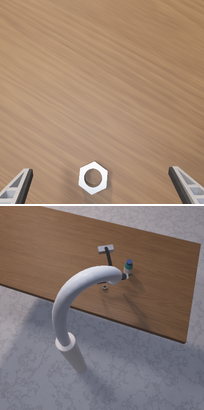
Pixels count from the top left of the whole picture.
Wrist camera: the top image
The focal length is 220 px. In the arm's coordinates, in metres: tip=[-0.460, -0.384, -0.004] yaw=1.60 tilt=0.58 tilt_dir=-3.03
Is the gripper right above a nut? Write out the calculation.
Nut: pixel (88, 186)
Going straight down, the gripper lands at: (101, 163)
Offset right in the picture ≈ -0.013 m
Offset up in the picture ≈ -0.019 m
Picture right, in the arm's axes = (cos(yaw), sin(yaw)) = (cos(1.60), sin(1.60)) = (-0.029, 1.000)
Picture up, in the arm's axes = (-sin(yaw), cos(yaw)) = (-1.000, -0.029)
Move = offset right · picture right + offset up · picture up = -0.013 · (-0.029, 1.000) + (-0.019) · (-1.000, -0.029) = (0.019, -0.012) m
Target = tip + move = (-0.460, -0.384) + (0.019, -0.012) = (-0.441, -0.396) m
Length of the move = √(0.019² + (-0.012)²) = 0.022 m
Lined up (within 0.02 m)? 0.022 ≥ 0.02, so no
